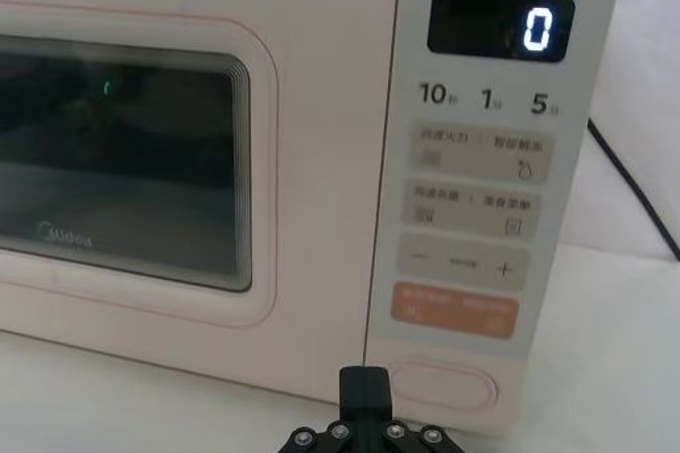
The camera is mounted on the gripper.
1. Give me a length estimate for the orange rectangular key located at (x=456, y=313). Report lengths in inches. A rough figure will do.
2 in
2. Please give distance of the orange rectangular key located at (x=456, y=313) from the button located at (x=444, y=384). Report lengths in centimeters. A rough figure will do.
4 cm
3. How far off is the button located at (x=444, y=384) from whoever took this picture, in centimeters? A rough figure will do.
27 cm
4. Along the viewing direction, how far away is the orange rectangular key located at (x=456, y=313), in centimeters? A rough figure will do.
25 cm
